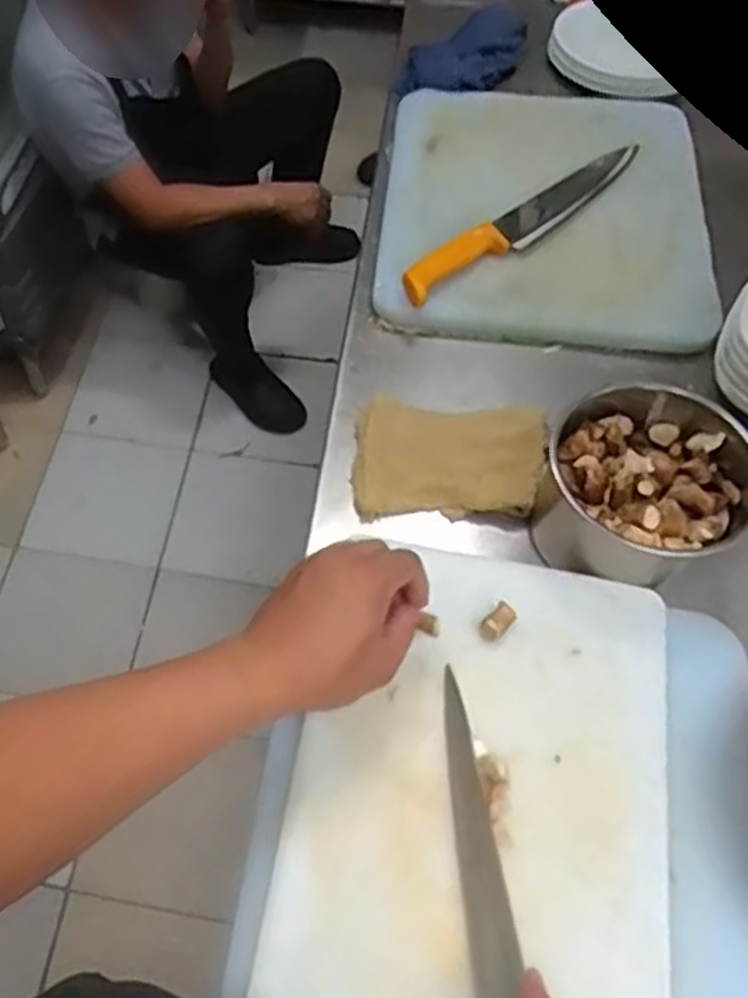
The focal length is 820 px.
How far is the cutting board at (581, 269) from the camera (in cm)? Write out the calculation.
Edges: (378, 234), (710, 234)
Real span ≈ 36.6 cm
Apparent span = 710 − 378 = 332 px
Distance = focal length × real span ÷ apparent span = 820 × 36.6 ÷ 332 = 90.4 cm
